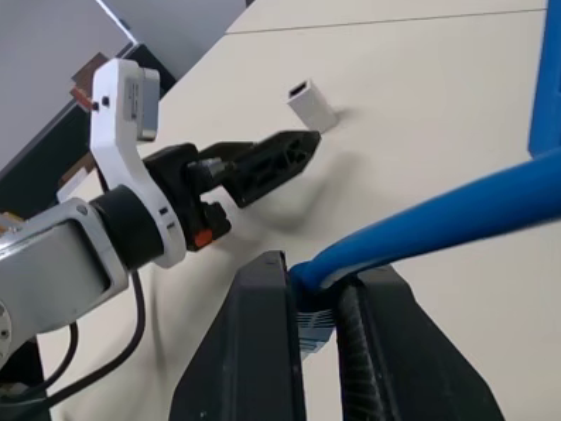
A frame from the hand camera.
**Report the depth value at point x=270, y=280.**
I'd estimate 81 mm.

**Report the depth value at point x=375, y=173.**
I'd estimate 325 mm.

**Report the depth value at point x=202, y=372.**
I'd estimate 66 mm.

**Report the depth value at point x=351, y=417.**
I'd estimate 73 mm.

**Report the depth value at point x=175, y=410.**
I'd estimate 64 mm.

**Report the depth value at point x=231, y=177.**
I'd estimate 318 mm.

